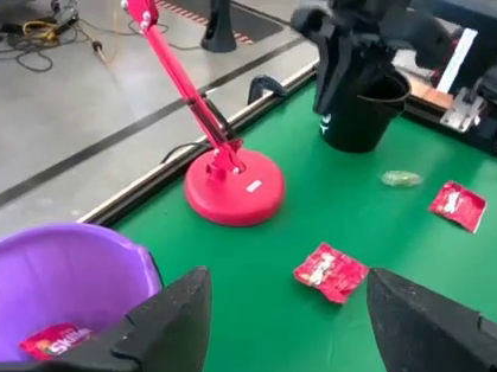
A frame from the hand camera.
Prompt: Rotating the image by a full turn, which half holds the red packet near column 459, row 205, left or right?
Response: right

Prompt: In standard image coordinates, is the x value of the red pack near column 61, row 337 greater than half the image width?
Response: no

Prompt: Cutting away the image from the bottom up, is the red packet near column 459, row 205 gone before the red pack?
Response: no

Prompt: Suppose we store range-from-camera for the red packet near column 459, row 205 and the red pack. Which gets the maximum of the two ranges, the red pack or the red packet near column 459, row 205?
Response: the red packet

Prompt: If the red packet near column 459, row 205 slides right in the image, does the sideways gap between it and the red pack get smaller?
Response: no

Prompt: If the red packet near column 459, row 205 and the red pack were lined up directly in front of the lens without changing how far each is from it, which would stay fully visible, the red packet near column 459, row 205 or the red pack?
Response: the red pack

